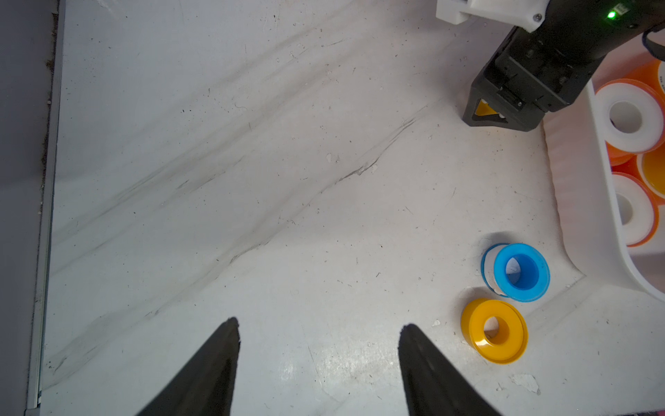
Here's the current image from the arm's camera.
If this photo were mirrored left to right, would the blue spool at (525, 285) end up on the right half? Answer: No.
If the gripper moved sideways into the yellow spool at (502, 350), which side of the gripper, right or left, would trail behind the contact, as the camera sees it? Answer: Left.
Moving your eyes downward from the top of the picture, which do you hit first: the yellow spool at (502, 350) or the blue spool at (525, 285)? Answer: The blue spool.
Moving the blue spool at (525, 285) away from the photo's centre by pulling: which side is the puller on, left or right? Answer: Right.
After turning this image 90 degrees to the left, is the yellow spool at (502, 350) in the bottom or top half? Answer: Top.
If a horizontal line sweeps up the photo from its bottom edge, which would it touch first, the blue spool at (525, 285) or the yellow spool at (502, 350)? Answer: The yellow spool.
